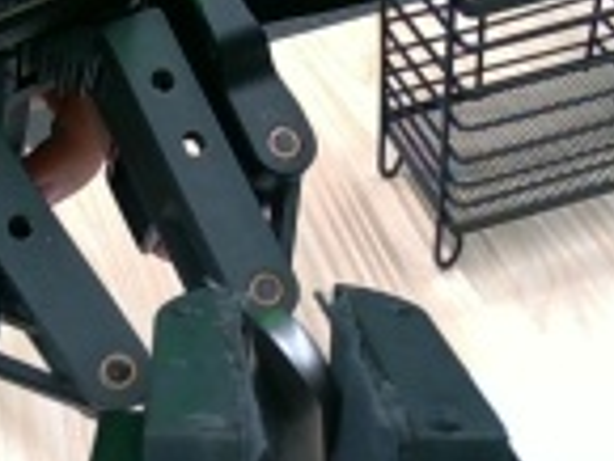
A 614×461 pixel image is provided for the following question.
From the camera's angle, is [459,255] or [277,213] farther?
[459,255]

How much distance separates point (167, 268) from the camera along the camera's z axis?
1.336ft

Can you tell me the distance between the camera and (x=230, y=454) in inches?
2.88

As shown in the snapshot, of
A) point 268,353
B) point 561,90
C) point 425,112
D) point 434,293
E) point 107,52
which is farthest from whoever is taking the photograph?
point 561,90

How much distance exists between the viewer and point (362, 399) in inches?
3.41

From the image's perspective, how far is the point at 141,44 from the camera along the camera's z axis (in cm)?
13.2

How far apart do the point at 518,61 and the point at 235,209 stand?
36.3cm

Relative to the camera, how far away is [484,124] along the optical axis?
454mm

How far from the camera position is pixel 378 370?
87 mm

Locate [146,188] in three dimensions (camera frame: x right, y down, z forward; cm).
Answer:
(-2.6, -0.7, 14.4)

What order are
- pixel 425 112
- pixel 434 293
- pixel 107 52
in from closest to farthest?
1. pixel 107 52
2. pixel 434 293
3. pixel 425 112

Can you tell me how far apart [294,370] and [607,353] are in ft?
0.933

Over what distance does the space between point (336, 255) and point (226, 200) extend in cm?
27.7

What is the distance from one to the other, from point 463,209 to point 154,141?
29.9 cm

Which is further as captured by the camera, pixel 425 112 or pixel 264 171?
pixel 425 112

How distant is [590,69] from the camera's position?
0.475m

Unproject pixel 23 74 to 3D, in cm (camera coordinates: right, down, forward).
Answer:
(-4.4, -2.4, 14.1)

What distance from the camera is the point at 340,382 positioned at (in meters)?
0.106

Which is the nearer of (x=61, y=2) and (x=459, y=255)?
(x=61, y=2)

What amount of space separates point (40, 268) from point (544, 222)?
326mm

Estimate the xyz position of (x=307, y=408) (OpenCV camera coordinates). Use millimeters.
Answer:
(0, 21, 108)

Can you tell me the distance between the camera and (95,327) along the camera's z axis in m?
0.119

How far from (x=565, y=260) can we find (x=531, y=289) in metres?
0.023
